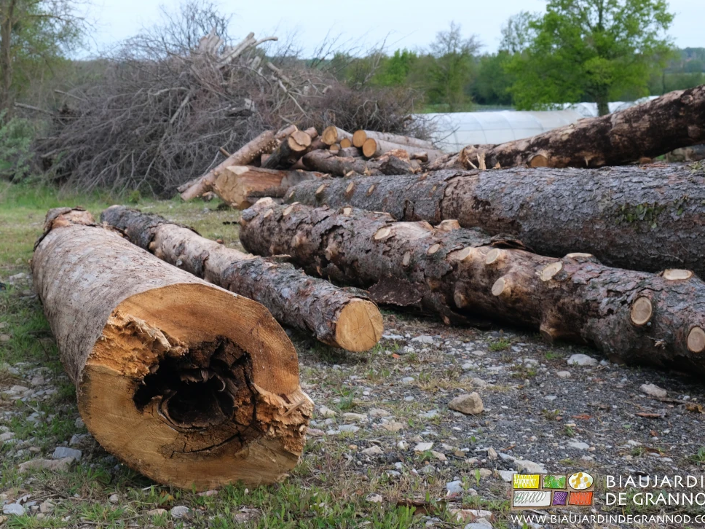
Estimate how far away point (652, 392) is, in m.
4.41
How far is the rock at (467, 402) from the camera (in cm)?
421.7
